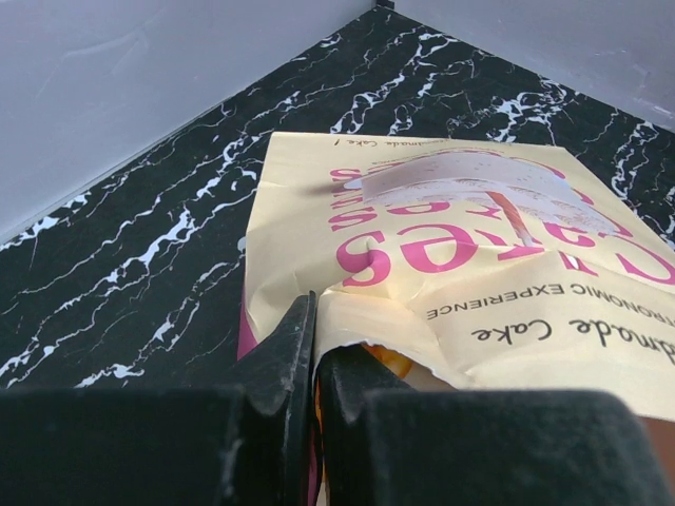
Find which of point [439, 316] and point [126, 46] lies farther from the camera.

point [126, 46]

Which is closer: point [297, 303], point [10, 177]?

point [297, 303]

Using depth, how far is point [407, 189] from point [439, 316]?

approx. 7.6 cm

From point [401, 302], how far is point [126, 46]?

approx. 40.2 cm

I'm checking: point [407, 189] further than 10 cm from the camera?

yes

Of point [4, 326] and point [401, 302], which is a longer way from the camera?

point [4, 326]

Tell me the distance between point [297, 303] and point [4, 326].

approx. 29.1 cm

